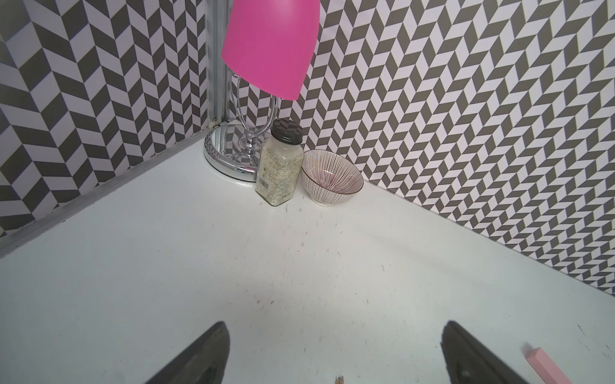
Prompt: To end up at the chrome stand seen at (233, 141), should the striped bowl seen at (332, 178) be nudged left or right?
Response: Left

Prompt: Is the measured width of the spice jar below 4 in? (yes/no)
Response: Yes

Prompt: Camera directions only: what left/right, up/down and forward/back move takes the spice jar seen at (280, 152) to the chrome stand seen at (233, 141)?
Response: 4 in left; 2 in up; 4 in forward

